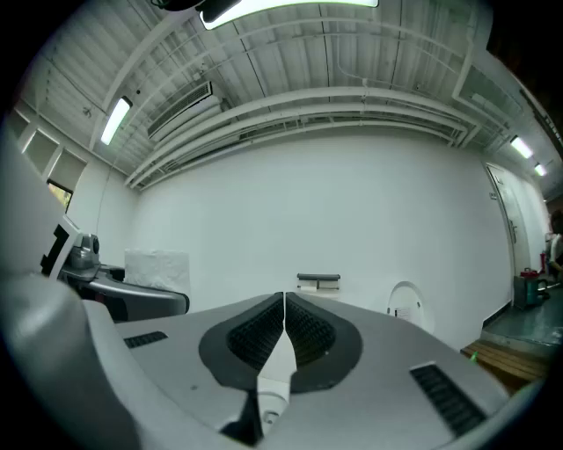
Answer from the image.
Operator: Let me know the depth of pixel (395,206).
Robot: 98.6 cm
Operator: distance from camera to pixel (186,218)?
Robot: 161.7 cm
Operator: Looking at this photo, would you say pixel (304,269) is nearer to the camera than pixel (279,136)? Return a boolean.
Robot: true
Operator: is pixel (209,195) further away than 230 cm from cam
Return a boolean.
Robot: false
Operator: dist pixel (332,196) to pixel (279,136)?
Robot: 105.1 cm
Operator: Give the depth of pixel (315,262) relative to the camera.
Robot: 103.1 cm
